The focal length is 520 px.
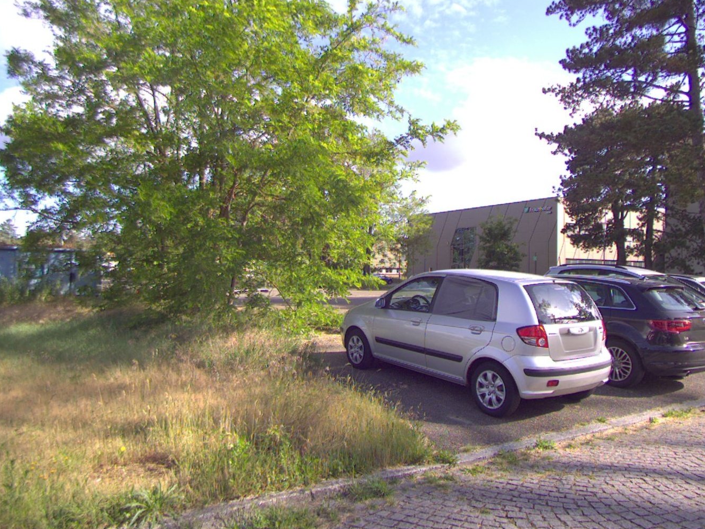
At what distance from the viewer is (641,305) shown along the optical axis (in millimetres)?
7009

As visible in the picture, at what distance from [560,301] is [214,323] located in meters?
5.31

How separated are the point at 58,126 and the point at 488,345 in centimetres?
896

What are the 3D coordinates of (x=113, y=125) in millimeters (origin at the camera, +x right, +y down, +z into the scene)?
(-4315, -2409, 9284)

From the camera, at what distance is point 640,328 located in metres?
7.01

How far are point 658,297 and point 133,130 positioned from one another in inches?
403

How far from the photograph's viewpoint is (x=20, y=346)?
7.83 meters

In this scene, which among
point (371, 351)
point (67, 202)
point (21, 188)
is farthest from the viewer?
point (67, 202)

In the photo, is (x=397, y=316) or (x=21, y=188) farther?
(x=21, y=188)

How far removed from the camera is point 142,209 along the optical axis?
709 cm

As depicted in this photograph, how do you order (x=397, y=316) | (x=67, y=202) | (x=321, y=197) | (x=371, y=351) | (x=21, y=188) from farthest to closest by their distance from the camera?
(x=67, y=202) > (x=21, y=188) > (x=321, y=197) > (x=371, y=351) > (x=397, y=316)

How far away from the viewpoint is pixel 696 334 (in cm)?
722

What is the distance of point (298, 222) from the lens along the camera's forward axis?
847 centimetres

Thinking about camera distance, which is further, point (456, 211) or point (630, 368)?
point (456, 211)

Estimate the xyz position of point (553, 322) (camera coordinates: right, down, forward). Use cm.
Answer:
(210, 58, 557)

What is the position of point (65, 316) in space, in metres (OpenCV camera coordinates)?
(-5.46, 0.96, 9.79)

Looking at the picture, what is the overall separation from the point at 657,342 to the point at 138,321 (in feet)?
26.4

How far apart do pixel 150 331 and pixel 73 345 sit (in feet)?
3.74

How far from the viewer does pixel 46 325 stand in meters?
8.91

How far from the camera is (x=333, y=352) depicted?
336 inches

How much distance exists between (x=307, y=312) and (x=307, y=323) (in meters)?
0.26

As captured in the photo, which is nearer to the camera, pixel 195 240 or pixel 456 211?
pixel 195 240

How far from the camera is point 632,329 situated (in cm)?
699
